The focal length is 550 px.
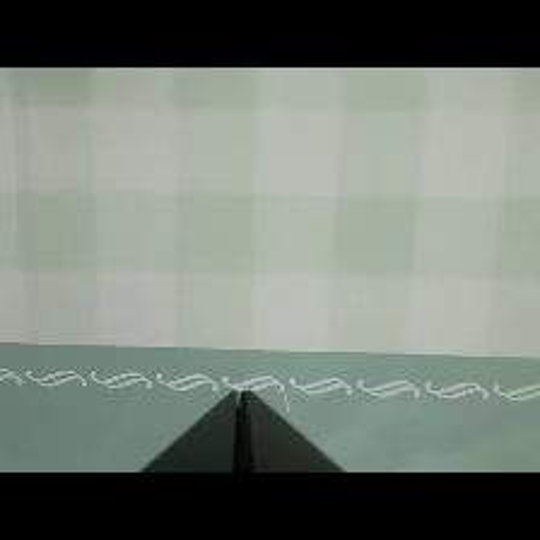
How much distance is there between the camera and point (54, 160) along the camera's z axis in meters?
0.283

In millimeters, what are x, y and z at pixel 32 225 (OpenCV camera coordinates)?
(-106, -39, 291)

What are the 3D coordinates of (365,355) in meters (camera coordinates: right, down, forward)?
(0.070, 0.030, 0.296)

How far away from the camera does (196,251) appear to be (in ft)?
0.952

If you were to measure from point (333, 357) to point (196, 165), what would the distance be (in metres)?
0.125

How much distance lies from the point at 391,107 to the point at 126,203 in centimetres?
14.1

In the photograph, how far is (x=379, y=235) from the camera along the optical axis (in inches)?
11.13

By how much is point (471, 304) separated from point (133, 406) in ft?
0.622

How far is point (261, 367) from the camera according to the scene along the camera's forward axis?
0.301 m

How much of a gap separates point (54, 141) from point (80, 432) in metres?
0.160

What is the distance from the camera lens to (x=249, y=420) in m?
0.167

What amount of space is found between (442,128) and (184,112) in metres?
0.127

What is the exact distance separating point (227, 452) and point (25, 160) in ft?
0.678

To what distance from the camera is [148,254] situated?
292 millimetres

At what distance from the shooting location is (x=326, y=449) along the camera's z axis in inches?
12.08

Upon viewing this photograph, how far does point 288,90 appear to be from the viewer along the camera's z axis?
270mm

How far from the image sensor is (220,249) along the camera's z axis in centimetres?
28.9

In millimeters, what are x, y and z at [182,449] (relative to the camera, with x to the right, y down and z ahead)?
(-14, 39, 143)
